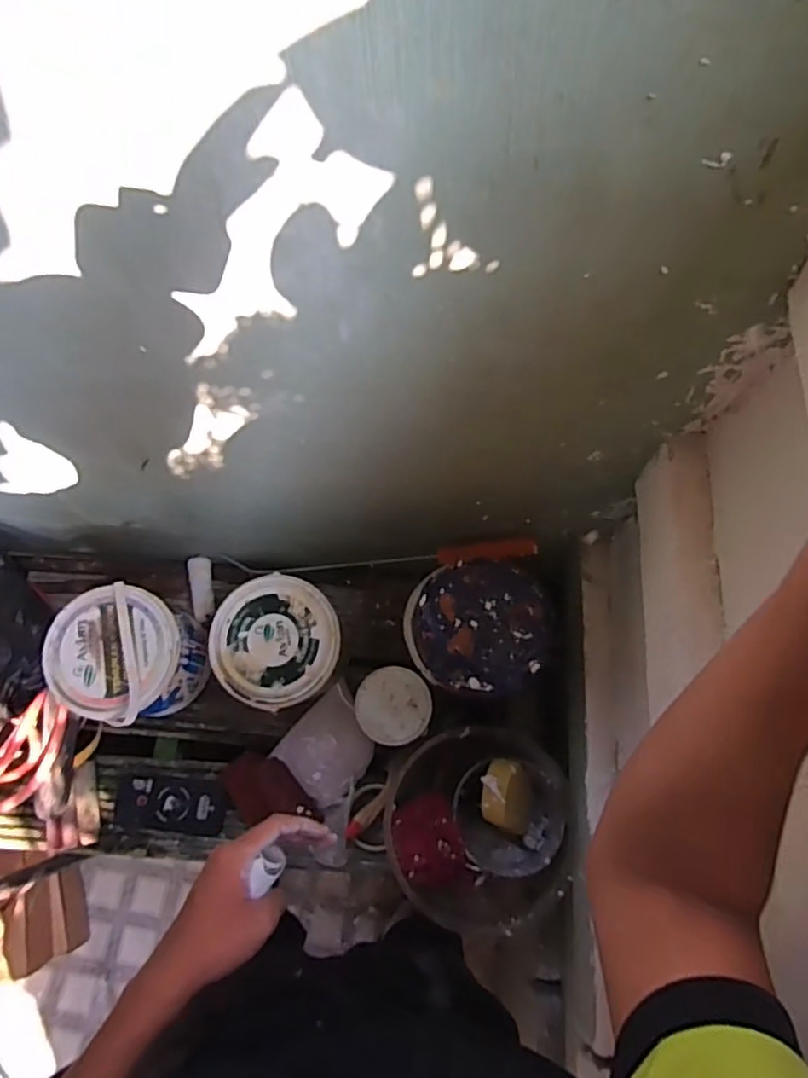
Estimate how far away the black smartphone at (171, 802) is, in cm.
99.7
